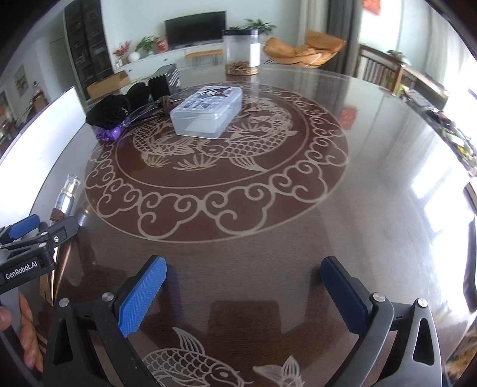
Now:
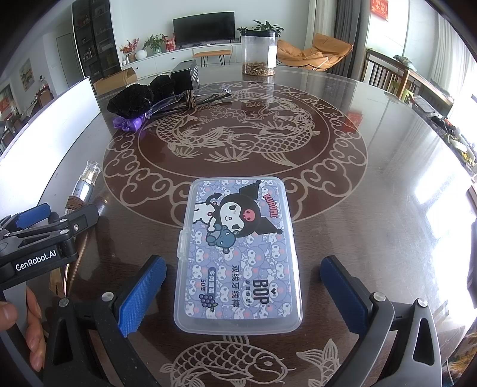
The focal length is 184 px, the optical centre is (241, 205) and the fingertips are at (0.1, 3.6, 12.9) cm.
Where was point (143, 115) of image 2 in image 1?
[120, 124]
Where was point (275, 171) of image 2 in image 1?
[241, 178]
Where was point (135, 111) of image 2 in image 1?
[111, 121]
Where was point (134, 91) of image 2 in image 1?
[108, 103]
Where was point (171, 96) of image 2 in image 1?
[148, 103]
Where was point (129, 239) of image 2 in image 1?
[103, 248]
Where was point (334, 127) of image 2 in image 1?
[314, 126]
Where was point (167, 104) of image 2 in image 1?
[145, 111]
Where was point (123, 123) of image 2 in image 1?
[103, 134]
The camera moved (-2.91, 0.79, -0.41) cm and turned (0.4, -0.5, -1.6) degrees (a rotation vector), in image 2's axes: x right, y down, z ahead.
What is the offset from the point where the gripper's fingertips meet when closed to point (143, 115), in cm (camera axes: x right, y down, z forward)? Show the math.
Same point in image 1: (120, 124)
Lens distortion: too large to triangulate
Estimated depth: about 21.7 cm
Right of the camera: about -14.4 cm
Down from the camera: about -13.2 cm
Offset = (right, down, depth) - fingertips = (-14.4, -13.2, 21.7) - (0.1, 3.6, 12.9) = (-14.5, -16.8, 8.8) cm
If I closed now, would that point be between the fingertips? no
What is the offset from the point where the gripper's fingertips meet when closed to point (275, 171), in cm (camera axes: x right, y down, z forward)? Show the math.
Same point in image 1: (241, 178)
Lens distortion: small
With the camera's turn undone = (241, 178) rotated by (-0.4, 0.5, 1.6) degrees = (243, 179)
Disparity in x = 243 - 275 = -32 px
Pixels from centre = 243 - 241 = 2 px
Depth = (focal length * move right - pixels from centre * move ahead) / disparity = (184 * (-2.91) - 2 * (-0.41)) / (-32) = (-535.44 - (-0.82)) / (-32) = -534.62 / (-32) = 16.7 cm
Right of the camera = (x - centre x) * depth / focal length = (275 - 241) * 16.7 / 184 = 3.1 cm
Down from the camera = (y - centre y) * depth / focal length = (171 - 205) * 16.7 / 184 = -3.1 cm
Offset = (right, down, depth) - fingertips = (3.1, -3.1, 16.7) - (0.1, 3.6, 12.9) = (3.0, -6.7, 3.8) cm
If I closed now, would that point be between the fingertips? no
